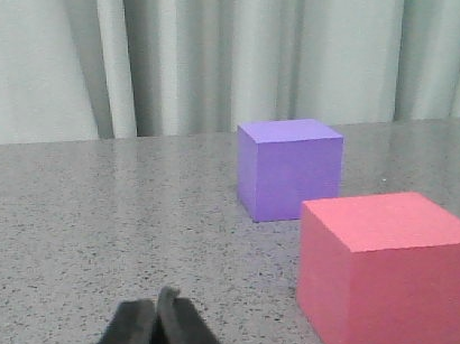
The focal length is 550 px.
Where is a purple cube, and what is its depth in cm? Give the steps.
Location: (288, 159)
Edge pixels: (238, 170), (340, 170)
Apparent span = 340 - 238 = 102 px
Real span ≈ 7.6 cm
Distance from the camera = focal length * real span / apparent span = 550 * 7.6 / 102 = 41.0 cm
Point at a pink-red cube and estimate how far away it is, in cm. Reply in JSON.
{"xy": [393, 267], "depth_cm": 22.4}
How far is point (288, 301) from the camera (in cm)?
29.5
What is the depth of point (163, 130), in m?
0.673
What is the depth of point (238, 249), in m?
0.357
